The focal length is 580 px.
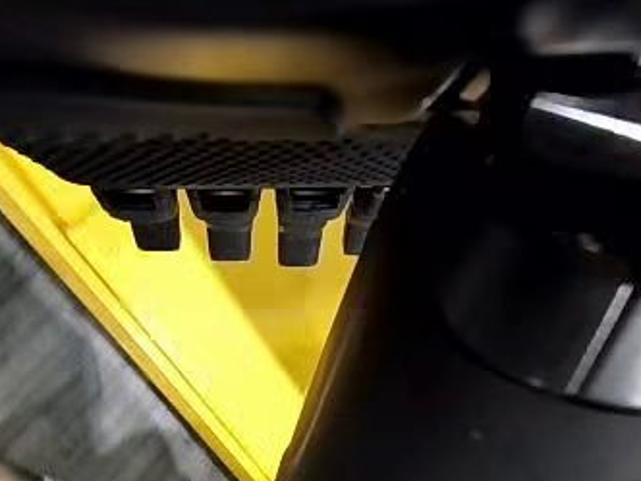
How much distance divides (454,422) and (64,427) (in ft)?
2.094

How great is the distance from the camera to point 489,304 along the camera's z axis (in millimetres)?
53

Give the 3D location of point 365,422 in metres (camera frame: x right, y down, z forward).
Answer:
(0.004, 0.018, 0.056)

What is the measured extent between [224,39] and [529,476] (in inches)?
1.92

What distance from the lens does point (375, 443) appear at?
0.183 ft

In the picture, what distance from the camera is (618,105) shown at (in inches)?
2.21

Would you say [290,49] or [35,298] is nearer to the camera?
[290,49]

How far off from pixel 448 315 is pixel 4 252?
61.0cm

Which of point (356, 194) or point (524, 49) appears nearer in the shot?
point (524, 49)

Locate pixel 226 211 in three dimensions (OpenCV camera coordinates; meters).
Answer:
(-0.025, -0.008, 0.155)

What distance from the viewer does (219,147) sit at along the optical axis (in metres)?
0.082

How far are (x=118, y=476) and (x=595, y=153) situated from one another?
0.685 metres

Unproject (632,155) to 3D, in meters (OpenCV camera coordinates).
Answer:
(0.028, -0.007, 0.057)

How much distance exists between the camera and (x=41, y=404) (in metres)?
0.580

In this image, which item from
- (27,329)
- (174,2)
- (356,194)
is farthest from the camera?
(27,329)

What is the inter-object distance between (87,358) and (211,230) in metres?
0.508

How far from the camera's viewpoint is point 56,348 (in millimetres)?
592

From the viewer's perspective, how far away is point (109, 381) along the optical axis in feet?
2.049

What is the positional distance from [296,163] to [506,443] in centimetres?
4.8

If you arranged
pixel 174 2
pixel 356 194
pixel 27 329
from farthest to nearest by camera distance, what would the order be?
pixel 27 329 → pixel 356 194 → pixel 174 2

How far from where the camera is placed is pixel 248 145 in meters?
0.079

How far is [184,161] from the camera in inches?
3.47
